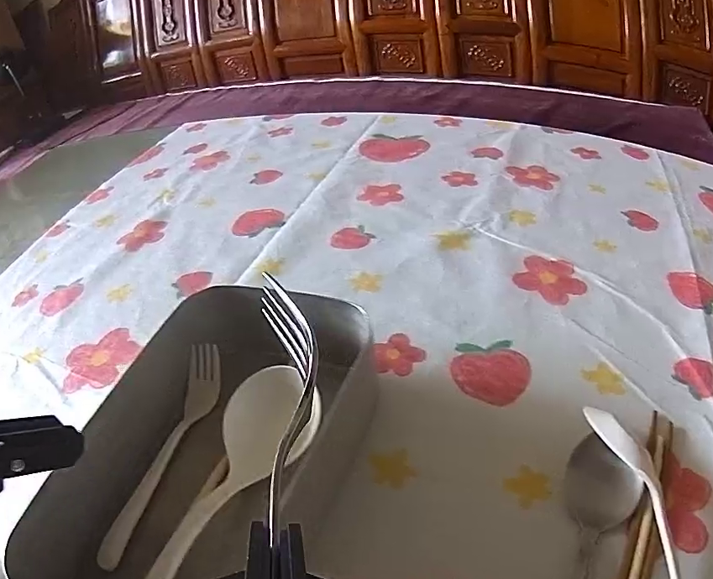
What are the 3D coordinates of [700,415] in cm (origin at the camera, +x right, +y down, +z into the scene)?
(21.3, 6.0, 25.9)

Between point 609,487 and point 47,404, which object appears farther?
point 47,404

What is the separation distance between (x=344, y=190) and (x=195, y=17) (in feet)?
4.080

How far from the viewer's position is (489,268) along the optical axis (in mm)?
383

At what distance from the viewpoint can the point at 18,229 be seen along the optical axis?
0.609 metres

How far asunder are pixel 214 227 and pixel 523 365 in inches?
12.42

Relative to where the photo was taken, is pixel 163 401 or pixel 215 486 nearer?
pixel 215 486

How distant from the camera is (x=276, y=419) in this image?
0.843ft

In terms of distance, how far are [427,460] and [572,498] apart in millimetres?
80

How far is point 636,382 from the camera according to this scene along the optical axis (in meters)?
0.285

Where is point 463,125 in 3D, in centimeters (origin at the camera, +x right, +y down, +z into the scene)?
(13.6, -20.9, 61.9)

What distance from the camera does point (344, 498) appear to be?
9.65 inches

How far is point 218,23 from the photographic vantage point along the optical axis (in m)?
1.367

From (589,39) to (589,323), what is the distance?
101.5cm

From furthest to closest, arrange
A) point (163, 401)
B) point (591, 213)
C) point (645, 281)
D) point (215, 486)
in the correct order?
point (591, 213), point (645, 281), point (163, 401), point (215, 486)

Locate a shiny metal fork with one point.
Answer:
[307,396]

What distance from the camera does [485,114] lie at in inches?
37.35

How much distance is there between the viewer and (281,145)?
63.1 centimetres
